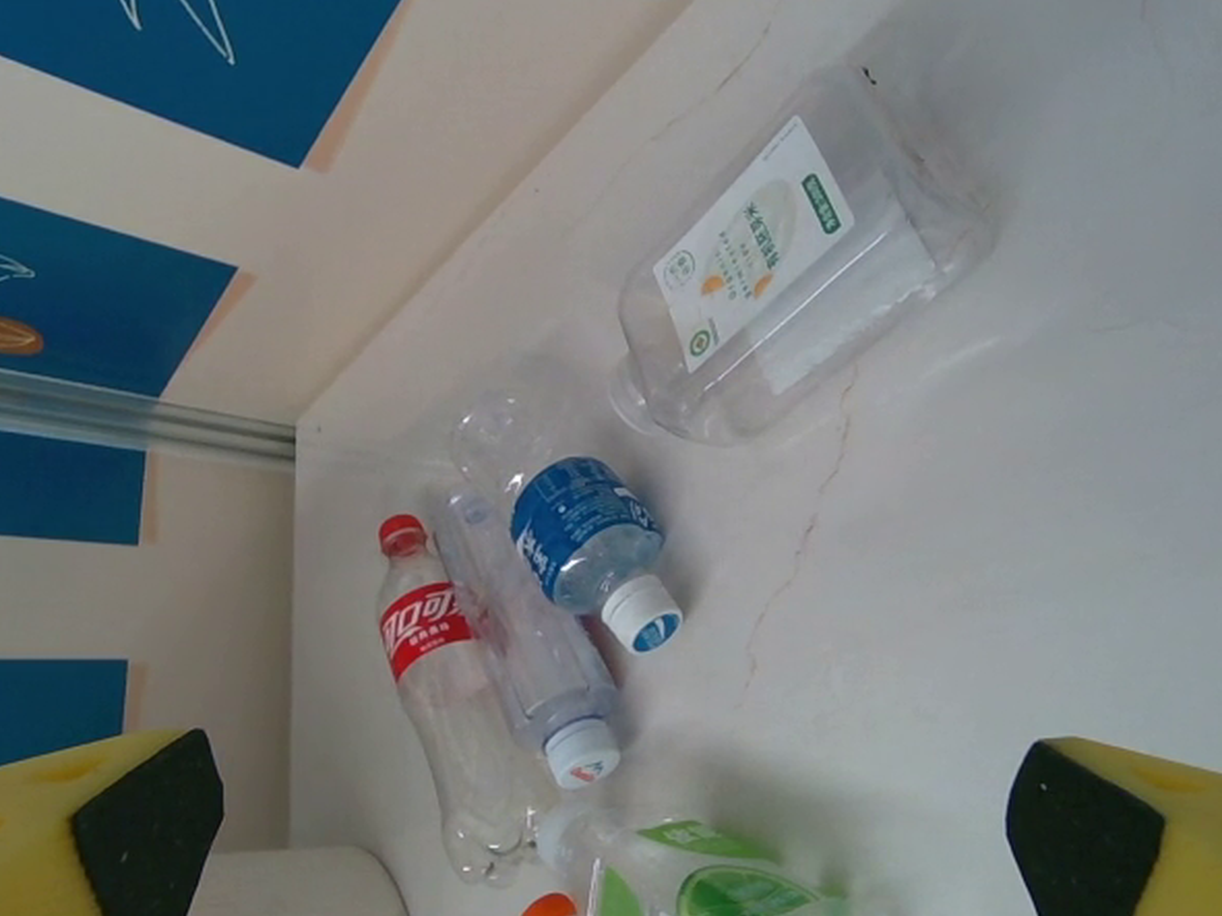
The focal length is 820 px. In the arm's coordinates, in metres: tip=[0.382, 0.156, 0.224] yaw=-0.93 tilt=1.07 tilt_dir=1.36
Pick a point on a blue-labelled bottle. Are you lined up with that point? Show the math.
Blue-labelled bottle: at (590, 542)
Going straight down, the gripper lands at: (1189, 726)
Error right in the picture ≈ -0.204 m
Error up in the picture ≈ 0.073 m
Picture right, in the arm's axes = (cos(yaw), sin(yaw)) = (cos(-0.93), sin(-0.93)) = (0.598, -0.802)
Picture up, in the arm's axes = (-sin(yaw), cos(yaw)) = (0.802, 0.598)
Move = error right · picture right + error up · picture up = -0.204 · (0.598, -0.802) + 0.073 · (0.802, 0.598) = (-0.063, 0.207) m
Target = tip + move = (0.382, 0.156) + (-0.063, 0.207) = (0.319, 0.363) m
Length of the move = √((-0.063)² + 0.207²) = 0.216 m
Lined up (within 0.02 m)? 0.216 ≥ 0.02, so no
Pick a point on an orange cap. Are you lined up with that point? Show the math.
Orange cap: at (553, 910)
Going straight down, the gripper lands at: (1189, 726)
Error right in the picture ≈ -0.256 m
Error up in the picture ≈ -0.090 m
Picture right, in the arm's axes = (cos(yaw), sin(yaw)) = (cos(-0.93), sin(-0.93)) = (0.598, -0.802)
Picture up, in the arm's axes = (-sin(yaw), cos(yaw)) = (0.802, 0.598)
Move = error right · picture right + error up · picture up = -0.256 · (0.598, -0.802) + (-0.090) · (0.802, 0.598) = (-0.225, 0.151) m
Target = tip + move = (0.382, 0.156) + (-0.225, 0.151) = (0.157, 0.307) m
Length of the move = √((-0.225)² + 0.151²) = 0.271 m
Lined up (within 0.02 m)? 0.271 ≥ 0.02, so no
